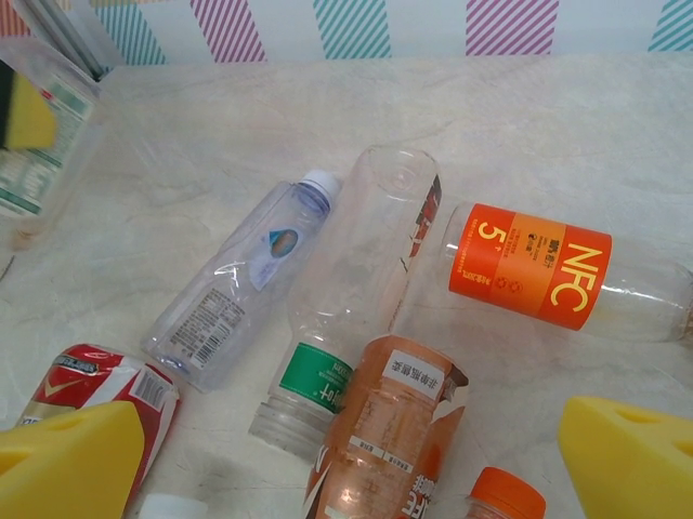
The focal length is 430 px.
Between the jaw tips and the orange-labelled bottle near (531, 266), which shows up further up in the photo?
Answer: In the photo, the orange-labelled bottle near (531, 266) appears further up.
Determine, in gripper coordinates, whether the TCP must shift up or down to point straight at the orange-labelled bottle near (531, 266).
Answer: In the end effector's frame, the vertical direction toward the orange-labelled bottle near (531, 266) is down.
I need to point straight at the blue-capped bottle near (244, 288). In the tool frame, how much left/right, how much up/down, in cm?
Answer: To line the gripper up with the blue-capped bottle near (244, 288) in its own frame, it should move 6.5 centimeters left and 6.5 centimeters down.
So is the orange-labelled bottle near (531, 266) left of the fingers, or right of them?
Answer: Looks like right.
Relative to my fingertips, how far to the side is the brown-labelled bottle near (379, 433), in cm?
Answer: 1.5 centimeters right to line up with the brown-labelled bottle near (379, 433).
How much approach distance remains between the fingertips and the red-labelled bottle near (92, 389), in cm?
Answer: Around 10.8 centimeters forward.
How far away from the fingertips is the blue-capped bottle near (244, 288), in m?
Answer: 0.194 meters from the fingertips.
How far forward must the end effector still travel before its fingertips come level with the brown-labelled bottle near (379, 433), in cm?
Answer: Something like 6.8 centimeters.
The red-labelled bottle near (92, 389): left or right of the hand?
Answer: I'm going with left.
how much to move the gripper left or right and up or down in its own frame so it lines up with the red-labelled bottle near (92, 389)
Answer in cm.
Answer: The alignment correction needed for the red-labelled bottle near (92, 389) in the gripper's own frame is 13.9 centimeters left and 9.3 centimeters down.
